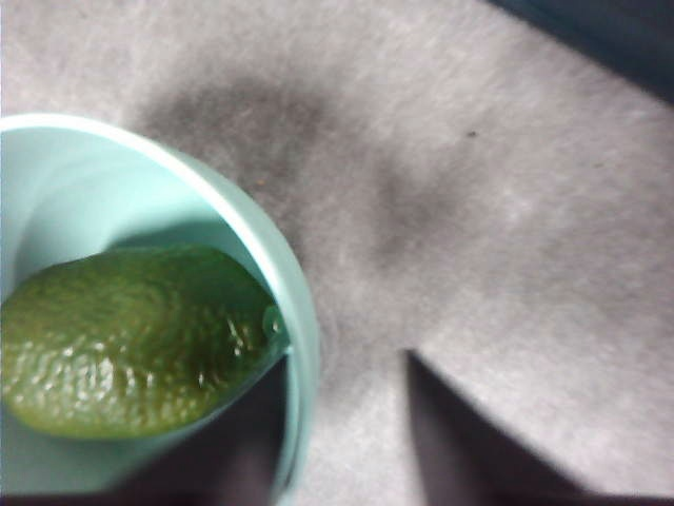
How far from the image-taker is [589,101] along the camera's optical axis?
0.426 ft

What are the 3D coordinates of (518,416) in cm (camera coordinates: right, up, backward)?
(5.4, -5.2, -15.0)

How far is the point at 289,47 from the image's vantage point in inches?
5.74

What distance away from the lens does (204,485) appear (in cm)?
6.9

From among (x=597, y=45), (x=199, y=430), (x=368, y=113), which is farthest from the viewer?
(x=368, y=113)

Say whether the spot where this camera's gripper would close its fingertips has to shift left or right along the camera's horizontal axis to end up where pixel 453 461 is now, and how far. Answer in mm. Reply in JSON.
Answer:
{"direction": "right", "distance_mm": 18}

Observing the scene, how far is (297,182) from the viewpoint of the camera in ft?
0.50

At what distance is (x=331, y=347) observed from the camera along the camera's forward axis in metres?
0.16

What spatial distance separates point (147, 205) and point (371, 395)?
9.5 cm

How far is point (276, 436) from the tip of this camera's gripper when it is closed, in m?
0.03

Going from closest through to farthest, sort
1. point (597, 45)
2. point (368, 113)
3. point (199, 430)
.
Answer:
point (199, 430), point (597, 45), point (368, 113)

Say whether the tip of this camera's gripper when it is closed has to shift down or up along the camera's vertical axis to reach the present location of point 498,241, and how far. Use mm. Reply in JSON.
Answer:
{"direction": "up", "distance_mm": 32}

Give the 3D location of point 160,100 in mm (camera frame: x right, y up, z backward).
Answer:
(-61, 50, -158)

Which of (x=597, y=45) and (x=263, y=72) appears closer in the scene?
(x=597, y=45)

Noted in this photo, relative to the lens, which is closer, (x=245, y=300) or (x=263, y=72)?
(x=245, y=300)

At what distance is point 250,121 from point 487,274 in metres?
0.09

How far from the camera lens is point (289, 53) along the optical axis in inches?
5.75

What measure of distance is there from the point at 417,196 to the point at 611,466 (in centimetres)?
10.2

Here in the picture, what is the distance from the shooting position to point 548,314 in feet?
0.47

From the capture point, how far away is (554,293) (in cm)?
14.1

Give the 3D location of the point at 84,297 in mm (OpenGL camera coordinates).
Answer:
(-64, -11, -117)

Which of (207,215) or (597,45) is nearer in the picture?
(597,45)

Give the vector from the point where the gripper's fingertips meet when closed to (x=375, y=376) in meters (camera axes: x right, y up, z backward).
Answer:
(0.009, -0.012, -0.036)

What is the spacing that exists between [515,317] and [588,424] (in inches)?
1.55

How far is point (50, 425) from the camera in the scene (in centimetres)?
11.8

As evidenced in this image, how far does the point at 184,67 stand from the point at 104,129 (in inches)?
1.78

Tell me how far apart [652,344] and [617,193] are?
0.04 meters
